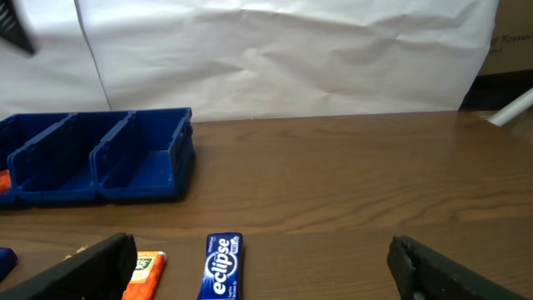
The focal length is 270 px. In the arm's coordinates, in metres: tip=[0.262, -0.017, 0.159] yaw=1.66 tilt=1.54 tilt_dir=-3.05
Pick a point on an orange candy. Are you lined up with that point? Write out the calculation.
Orange candy: pixel (146, 267)
Where the gripper would land, going straight down: below the picture
Offset right in the picture: about -0.124 m
Offset up in the picture: about 0.101 m
Picture right, in the arm's axes = (cos(yaw), sin(yaw)) = (cos(1.66), sin(1.66)) = (-0.089, 0.996)
Picture up, in the arm's axes = (-sin(yaw), cos(yaw)) = (-0.996, -0.089)
Move = offset right * picture right + offset up * picture up = -0.124 * (-0.089, 0.996) + 0.101 * (-0.996, -0.089) = (-0.090, -0.132) m
New position = tip + move = (0.262, -0.017) + (-0.090, -0.132) = (0.172, -0.149) m
Distance to move = sqrt((-0.090)^2 + (-0.132)^2) = 0.160 m
Lined up (within 0.02 m)? 0.160 >= 0.02, so no
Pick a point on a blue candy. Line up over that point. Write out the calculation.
Blue candy: pixel (221, 267)
Where the gripper would land, going straight down: below the picture
Offset right in the picture: about -0.048 m
Offset up in the picture: about 0.099 m
Picture right, in the arm's axes = (cos(yaw), sin(yaw)) = (cos(1.66), sin(1.66)) = (-0.089, 0.996)
Picture up, in the arm's axes = (-sin(yaw), cos(yaw)) = (-0.996, -0.089)
Move = offset right * picture right + offset up * picture up = -0.048 * (-0.089, 0.996) + 0.099 * (-0.996, -0.089) = (-0.094, -0.057) m
New position = tip + move = (0.262, -0.017) + (-0.094, -0.057) = (0.168, -0.074) m
Distance to move = sqrt((-0.094)^2 + (-0.057)^2) = 0.110 m
Lined up already (within 0.02 m)? 0.110 >= 0.02, so no
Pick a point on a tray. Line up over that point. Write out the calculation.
Tray: pixel (99, 158)
Where the gripper would land, going straight down: below the picture
Offset right in the picture: about -0.221 m
Offset up in the picture: about 0.221 m
Picture right, in the arm's axes = (cos(yaw), sin(yaw)) = (cos(1.66), sin(1.66)) = (-0.089, 0.996)
Picture up, in the arm's axes = (-sin(yaw), cos(yaw)) = (-0.996, -0.089)
Move = offset right * picture right + offset up * picture up = -0.221 * (-0.089, 0.996) + 0.221 * (-0.996, -0.089) = (-0.200, -0.240) m
New position = tip + move = (0.262, -0.017) + (-0.200, -0.240) = (0.062, -0.257) m
Distance to move = sqrt((-0.200)^2 + (-0.240)^2) = 0.312 m
Lined up already (within 0.02 m)? 0.312 >= 0.02, so no
